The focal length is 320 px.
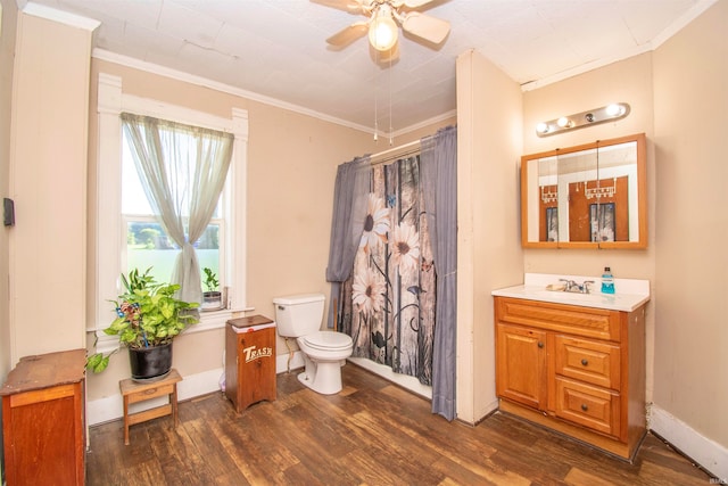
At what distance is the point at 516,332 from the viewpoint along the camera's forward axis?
7.04ft

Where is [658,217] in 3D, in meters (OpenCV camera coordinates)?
(1.89, -0.16, 2.04)

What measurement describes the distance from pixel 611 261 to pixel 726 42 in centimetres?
131

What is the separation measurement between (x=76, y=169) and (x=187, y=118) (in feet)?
2.87

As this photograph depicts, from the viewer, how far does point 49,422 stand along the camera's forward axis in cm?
137

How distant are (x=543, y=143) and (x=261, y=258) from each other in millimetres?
2536

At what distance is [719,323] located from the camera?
1694 mm

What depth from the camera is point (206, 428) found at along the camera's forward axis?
2064 millimetres

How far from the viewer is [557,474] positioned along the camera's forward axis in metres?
1.65

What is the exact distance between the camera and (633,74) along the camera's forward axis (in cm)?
215

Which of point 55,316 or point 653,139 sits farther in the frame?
point 653,139

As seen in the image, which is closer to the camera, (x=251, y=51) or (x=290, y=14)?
(x=290, y=14)

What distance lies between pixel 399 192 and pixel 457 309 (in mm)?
1052

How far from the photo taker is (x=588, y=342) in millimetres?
1847

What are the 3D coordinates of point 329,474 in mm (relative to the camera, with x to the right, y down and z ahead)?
(-181, 1206, 1656)

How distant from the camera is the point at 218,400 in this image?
2434 millimetres

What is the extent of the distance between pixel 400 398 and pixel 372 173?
1915 mm

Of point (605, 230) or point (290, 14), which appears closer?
point (290, 14)

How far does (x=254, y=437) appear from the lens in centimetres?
197

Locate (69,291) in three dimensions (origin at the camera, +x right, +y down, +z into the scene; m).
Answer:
(-1.65, 0.28, 1.78)

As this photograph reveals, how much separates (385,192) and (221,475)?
2200 mm
